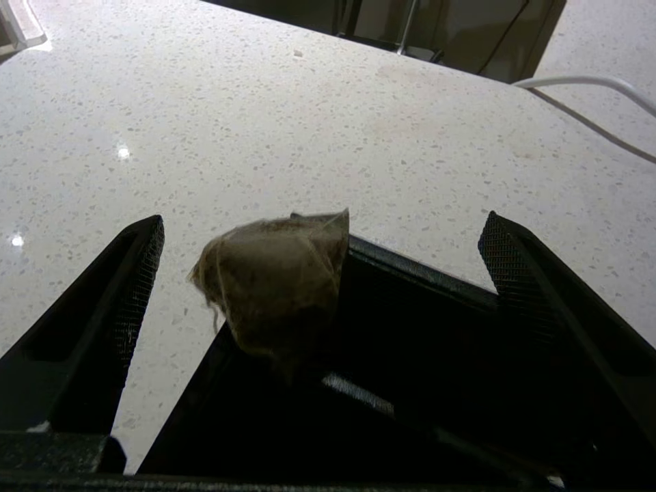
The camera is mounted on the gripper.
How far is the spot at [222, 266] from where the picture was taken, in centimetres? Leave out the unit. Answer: 10.1
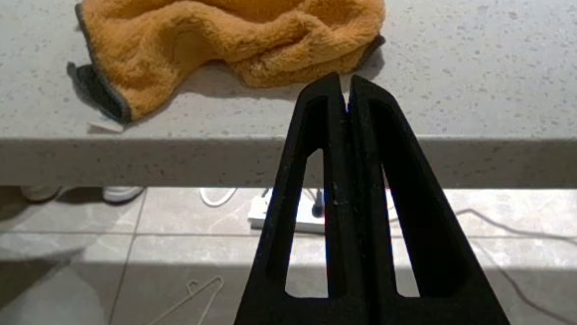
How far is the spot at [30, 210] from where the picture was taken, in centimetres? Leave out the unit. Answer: 137.8
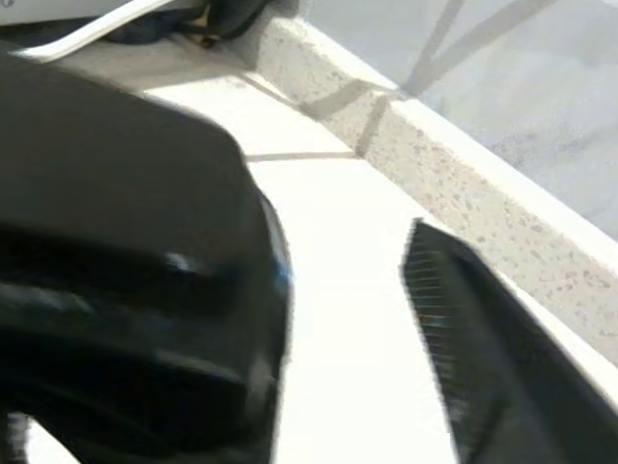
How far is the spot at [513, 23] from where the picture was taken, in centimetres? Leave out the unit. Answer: 40.5
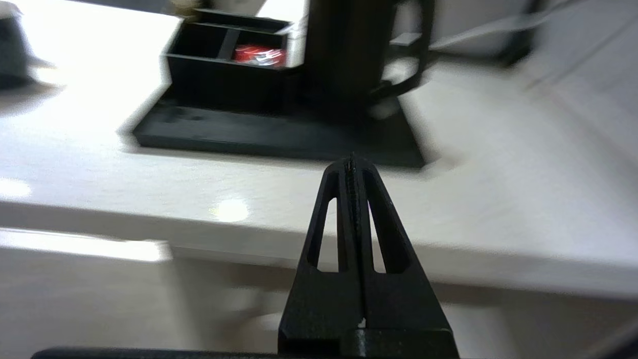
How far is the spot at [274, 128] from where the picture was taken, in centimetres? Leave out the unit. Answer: 39.9
